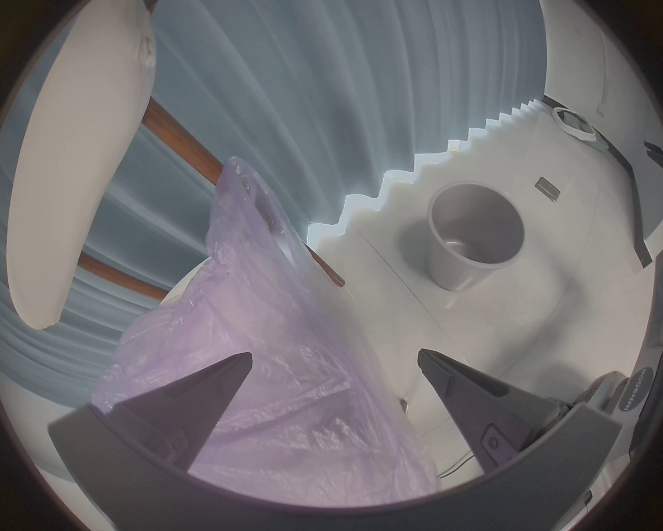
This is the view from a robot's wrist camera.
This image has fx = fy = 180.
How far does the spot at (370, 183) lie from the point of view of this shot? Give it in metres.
0.625 metres.

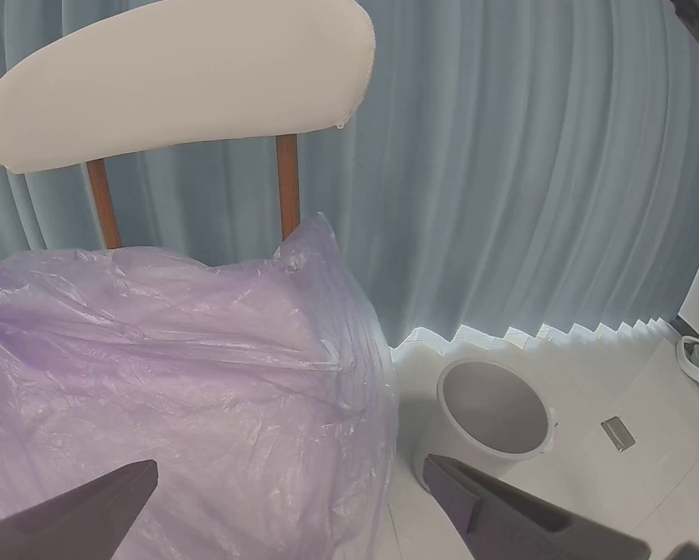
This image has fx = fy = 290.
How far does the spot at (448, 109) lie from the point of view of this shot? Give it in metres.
0.597 metres.

